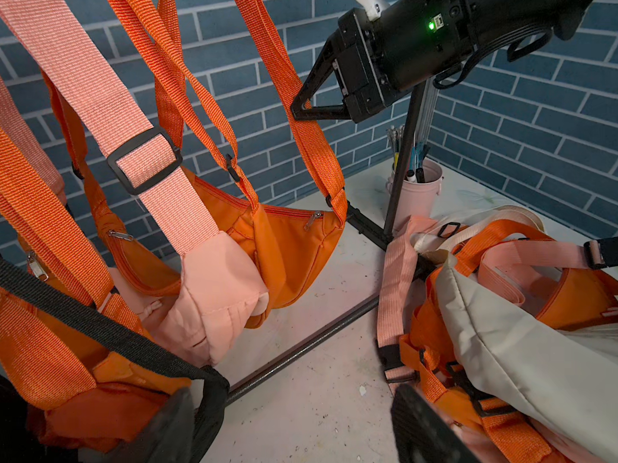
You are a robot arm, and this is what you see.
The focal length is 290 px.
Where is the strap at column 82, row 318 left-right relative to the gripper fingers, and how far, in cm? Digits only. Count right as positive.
-13.9

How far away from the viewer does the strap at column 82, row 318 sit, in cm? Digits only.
19.1

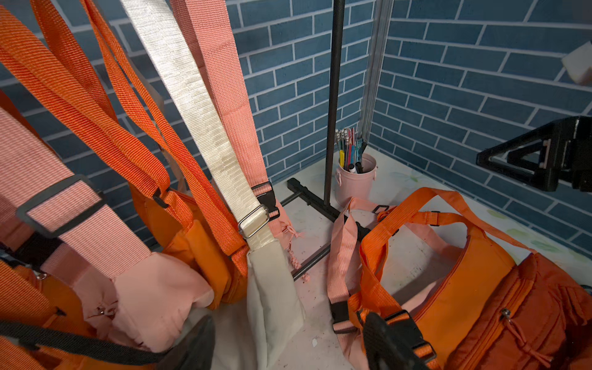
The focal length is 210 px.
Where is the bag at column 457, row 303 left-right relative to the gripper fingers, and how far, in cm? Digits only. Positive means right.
27.2

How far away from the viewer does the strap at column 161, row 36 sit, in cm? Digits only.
16.8

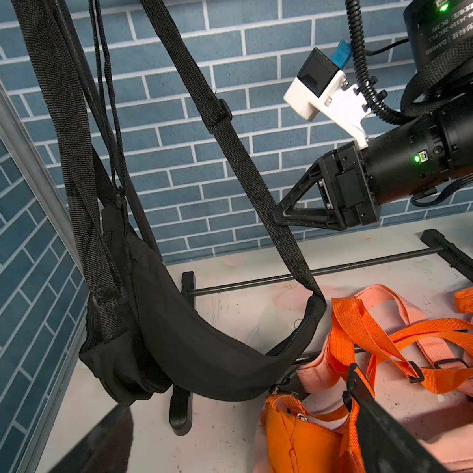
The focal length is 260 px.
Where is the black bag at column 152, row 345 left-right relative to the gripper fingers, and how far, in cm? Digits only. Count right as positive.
-9.1

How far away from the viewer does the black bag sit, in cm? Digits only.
26.2

